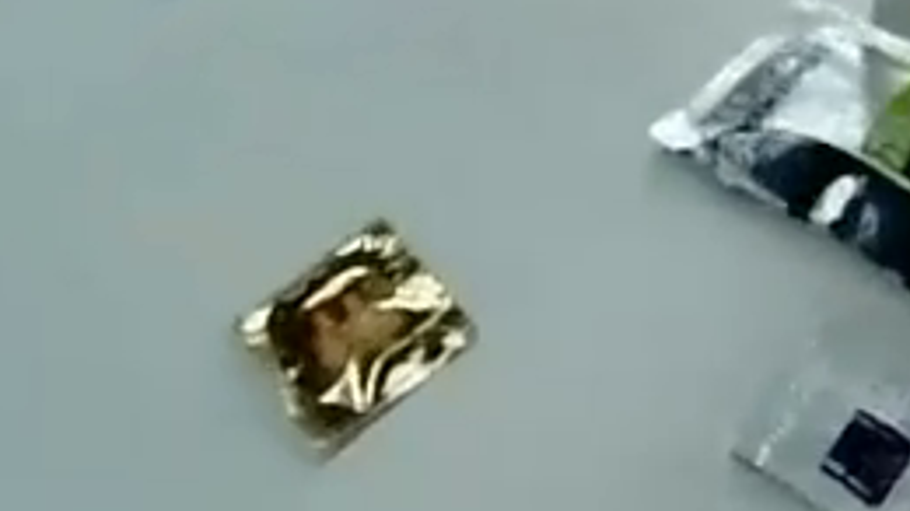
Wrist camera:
**Which way should a virtual pan shift the view, right or left, so that the sample pouch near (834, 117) drifts toward the centre?**
Right.

**To help a person at the camera spot the small gold foil packet near (365, 323), should I tell them it's left or right of the sample pouch?**
Left.

**Taking the top-left corner as the origin, which would have the minimum y pixel coordinate, the small gold foil packet near (365, 323) or the sample pouch?**
The sample pouch.

